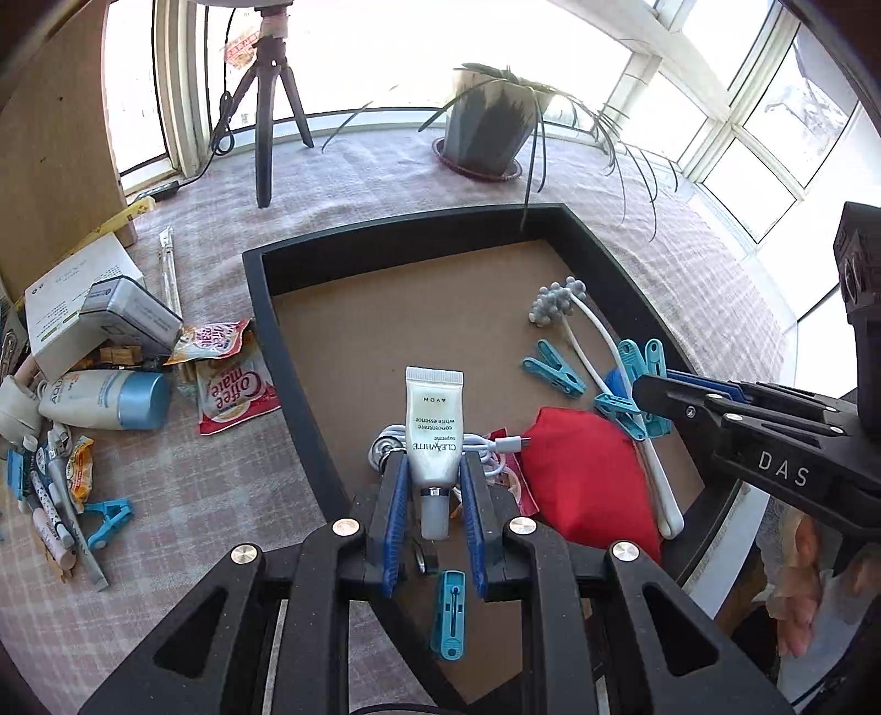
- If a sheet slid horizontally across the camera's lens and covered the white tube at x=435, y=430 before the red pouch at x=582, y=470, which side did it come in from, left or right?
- Left
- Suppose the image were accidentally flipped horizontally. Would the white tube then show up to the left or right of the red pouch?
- Right
